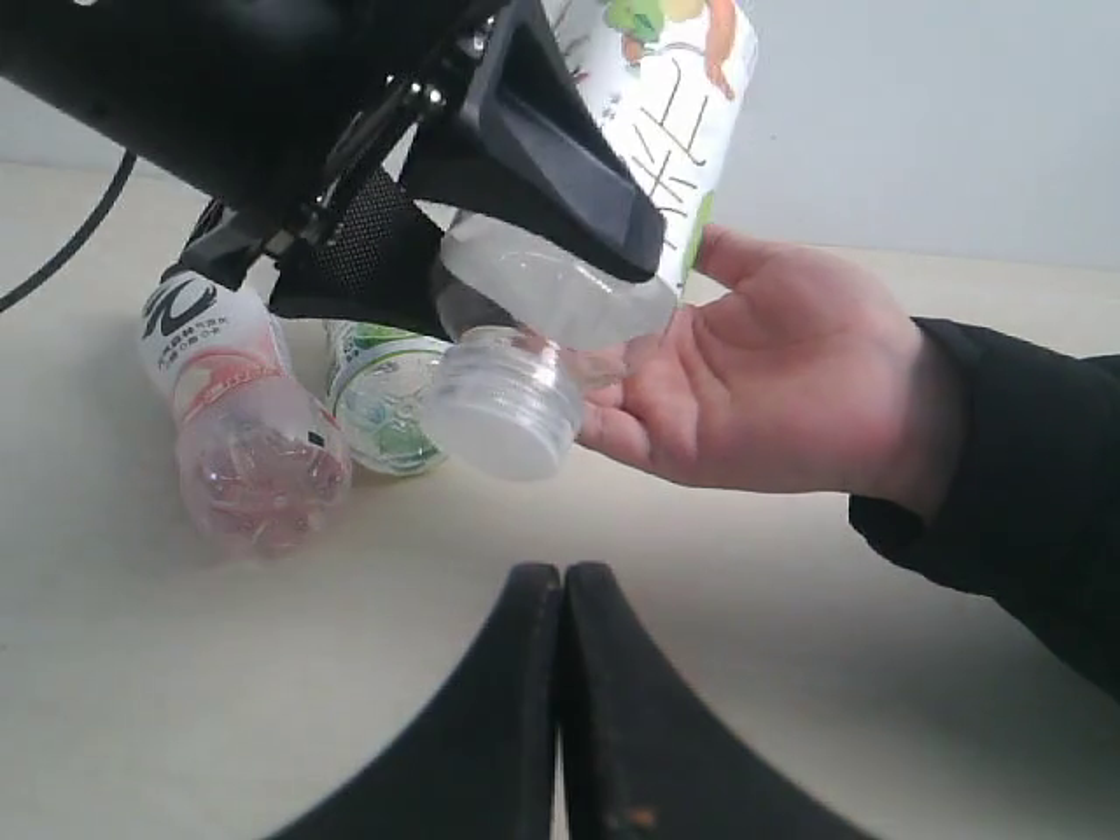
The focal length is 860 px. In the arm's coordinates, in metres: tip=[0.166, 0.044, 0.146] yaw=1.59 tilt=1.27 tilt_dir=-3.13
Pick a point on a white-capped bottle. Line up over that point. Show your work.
White-capped bottle: pixel (546, 328)
Going straight down, the gripper lands: below the picture
Gap right in the picture ≈ -0.003 m
Gap up in the picture ≈ 0.099 m
Picture right, in the arm's axes = (cos(yaw), sin(yaw)) = (cos(1.59), sin(1.59)) = (-0.019, 1.000)
Picture up, in the arm's axes = (-sin(yaw), cos(yaw)) = (-1.000, -0.019)
Move = gap right × picture right + gap up × picture up = -0.003 × (-0.019, 1.000) + 0.099 × (-1.000, -0.019) = (-0.099, -0.005) m
Goal = tip + move = (0.166, 0.044) + (-0.099, -0.005) = (0.067, 0.039) m
Distance to move = √((-0.099)² + (-0.005)²) = 0.099 m
Lined up already (within 0.02 m)? 0.099 ≥ 0.02, so no
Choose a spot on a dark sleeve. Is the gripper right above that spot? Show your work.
Dark sleeve: pixel (1024, 532)
Going straight down, the gripper lands: below the picture
Gap right in the picture ≈ 0.137 m
Gap up in the picture ≈ 0.096 m
Picture right, in the arm's axes = (cos(yaw), sin(yaw)) = (cos(1.59), sin(1.59)) = (-0.019, 1.000)
Picture up, in the arm's axes = (-sin(yaw), cos(yaw)) = (-1.000, -0.019)
Move = gap right × picture right + gap up × picture up = 0.137 × (-0.019, 1.000) + 0.096 × (-1.000, -0.019) = (-0.099, 0.135) m
Goal = tip + move = (0.166, 0.044) + (-0.099, 0.135) = (0.067, 0.179) m
Distance to move = √((-0.099)² + 0.135²) = 0.167 m
Lined up (within 0.02 m)? 0.167 ≥ 0.02, so no
